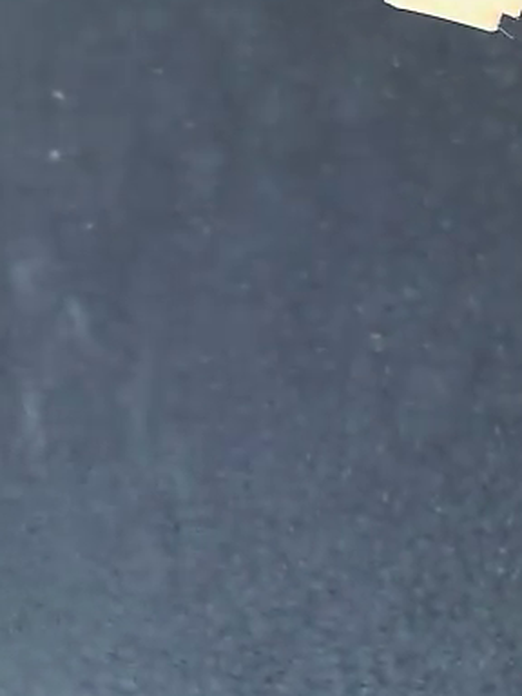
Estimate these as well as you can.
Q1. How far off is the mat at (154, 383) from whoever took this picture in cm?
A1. 39.6

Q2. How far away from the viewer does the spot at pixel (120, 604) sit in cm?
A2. 40.6

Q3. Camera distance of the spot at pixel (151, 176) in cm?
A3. 39.4

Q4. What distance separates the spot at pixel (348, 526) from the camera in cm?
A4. 36.8

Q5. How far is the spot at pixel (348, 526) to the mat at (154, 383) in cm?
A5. 9.5

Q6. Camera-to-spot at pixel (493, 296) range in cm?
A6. 34.6

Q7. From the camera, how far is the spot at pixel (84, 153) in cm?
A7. 40.5

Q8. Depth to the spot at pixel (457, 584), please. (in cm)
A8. 35.3

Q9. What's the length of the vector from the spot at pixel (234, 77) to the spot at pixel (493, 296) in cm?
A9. 13.1

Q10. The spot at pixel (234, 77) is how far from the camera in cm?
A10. 37.9

